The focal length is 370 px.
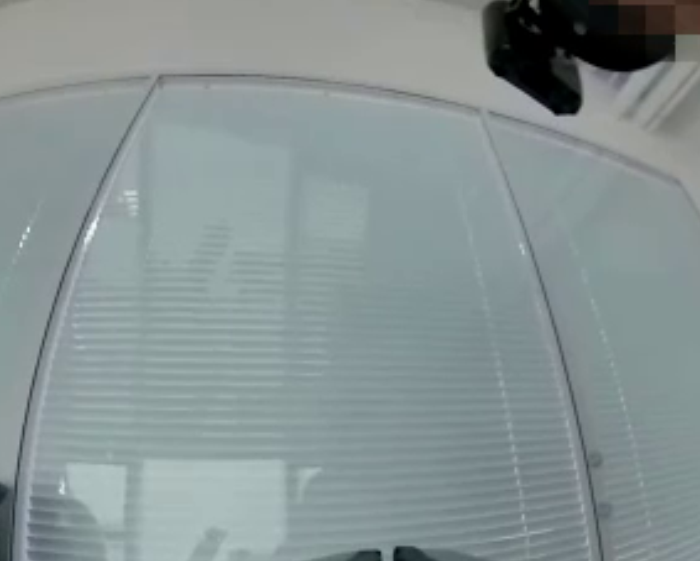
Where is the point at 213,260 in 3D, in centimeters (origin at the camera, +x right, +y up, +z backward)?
(-28.7, 4.8, -79.4)

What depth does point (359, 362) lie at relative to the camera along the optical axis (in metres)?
0.707

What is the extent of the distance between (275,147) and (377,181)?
0.949ft

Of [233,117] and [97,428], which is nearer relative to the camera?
[97,428]

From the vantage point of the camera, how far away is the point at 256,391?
646 millimetres

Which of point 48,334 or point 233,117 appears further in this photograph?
point 233,117

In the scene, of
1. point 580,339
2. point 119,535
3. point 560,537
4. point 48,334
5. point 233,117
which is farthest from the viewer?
point 233,117

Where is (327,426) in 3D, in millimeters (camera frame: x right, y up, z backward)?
(-43, -256, -626)

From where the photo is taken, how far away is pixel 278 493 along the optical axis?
1.800ft

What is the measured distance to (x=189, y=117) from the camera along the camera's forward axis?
106.6 centimetres

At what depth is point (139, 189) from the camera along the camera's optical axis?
2.904 feet

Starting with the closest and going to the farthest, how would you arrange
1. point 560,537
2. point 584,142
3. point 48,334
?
point 560,537, point 48,334, point 584,142

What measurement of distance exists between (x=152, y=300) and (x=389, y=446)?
547 mm

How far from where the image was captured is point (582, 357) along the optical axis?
31.28 inches

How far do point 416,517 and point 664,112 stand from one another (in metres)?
2.280

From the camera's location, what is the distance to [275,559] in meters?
0.484

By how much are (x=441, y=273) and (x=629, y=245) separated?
0.758m

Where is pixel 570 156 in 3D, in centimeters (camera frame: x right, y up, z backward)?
(81.0, 50.6, -129.9)

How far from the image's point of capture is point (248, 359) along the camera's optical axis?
68.0cm

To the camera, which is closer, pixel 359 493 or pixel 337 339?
pixel 359 493

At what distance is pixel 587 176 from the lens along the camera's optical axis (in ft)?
4.102

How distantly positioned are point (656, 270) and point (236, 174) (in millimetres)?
1322

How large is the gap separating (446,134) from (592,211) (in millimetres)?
547
